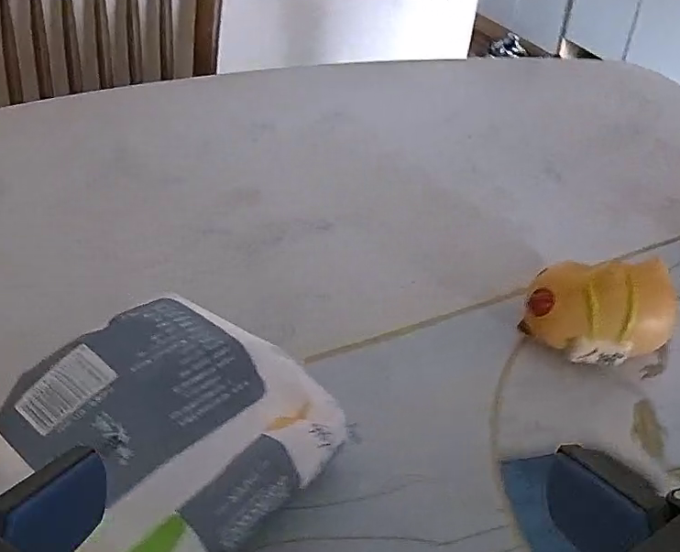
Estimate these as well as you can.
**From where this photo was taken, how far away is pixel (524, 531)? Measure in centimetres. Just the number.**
24.7

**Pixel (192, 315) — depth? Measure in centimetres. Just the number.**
25.4

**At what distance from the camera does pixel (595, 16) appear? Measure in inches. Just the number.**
96.9

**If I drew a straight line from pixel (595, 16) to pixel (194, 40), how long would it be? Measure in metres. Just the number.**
1.968

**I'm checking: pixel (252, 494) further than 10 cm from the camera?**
Yes

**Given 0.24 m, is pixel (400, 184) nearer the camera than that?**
No

